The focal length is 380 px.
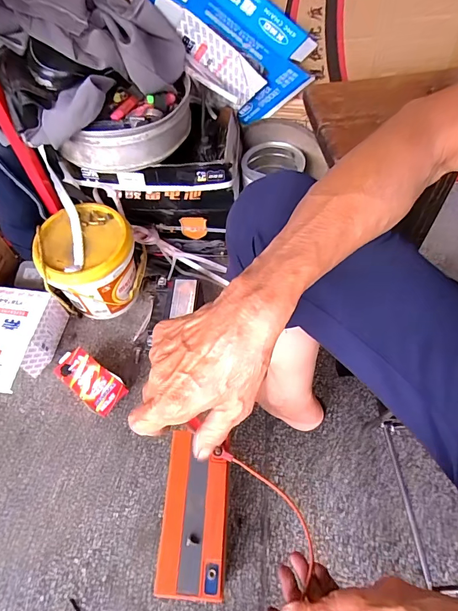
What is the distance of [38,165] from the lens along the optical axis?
0.635m

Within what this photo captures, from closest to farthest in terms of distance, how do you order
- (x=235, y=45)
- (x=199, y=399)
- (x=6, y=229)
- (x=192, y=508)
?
(x=199, y=399) → (x=192, y=508) → (x=235, y=45) → (x=6, y=229)

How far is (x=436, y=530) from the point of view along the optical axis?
58.6 cm

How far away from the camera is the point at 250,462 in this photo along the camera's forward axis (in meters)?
0.634

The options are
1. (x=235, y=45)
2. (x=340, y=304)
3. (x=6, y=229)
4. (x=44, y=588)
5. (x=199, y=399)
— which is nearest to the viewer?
(x=199, y=399)

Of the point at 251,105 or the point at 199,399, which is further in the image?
the point at 251,105

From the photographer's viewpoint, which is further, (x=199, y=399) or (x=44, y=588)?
(x=44, y=588)

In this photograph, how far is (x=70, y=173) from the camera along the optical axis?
27.87 inches

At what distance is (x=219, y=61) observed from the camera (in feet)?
2.154

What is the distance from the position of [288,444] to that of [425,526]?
0.754ft

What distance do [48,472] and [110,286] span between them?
335mm

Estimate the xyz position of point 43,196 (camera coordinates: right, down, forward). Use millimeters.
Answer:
(-337, -195, 680)

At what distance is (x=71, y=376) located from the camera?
650 mm

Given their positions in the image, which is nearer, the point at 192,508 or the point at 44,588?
the point at 192,508

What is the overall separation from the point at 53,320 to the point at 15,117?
348 millimetres

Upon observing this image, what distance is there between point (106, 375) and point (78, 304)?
16.3 centimetres

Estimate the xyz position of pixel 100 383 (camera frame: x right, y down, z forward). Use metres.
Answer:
(-0.226, 0.137, 0.650)

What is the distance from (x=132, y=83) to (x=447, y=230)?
718 millimetres

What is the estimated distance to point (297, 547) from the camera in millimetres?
573

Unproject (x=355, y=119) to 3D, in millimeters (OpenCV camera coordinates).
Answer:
(148, -219, 463)

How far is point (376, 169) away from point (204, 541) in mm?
422

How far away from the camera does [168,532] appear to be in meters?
0.450

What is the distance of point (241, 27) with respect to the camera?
22.78 inches
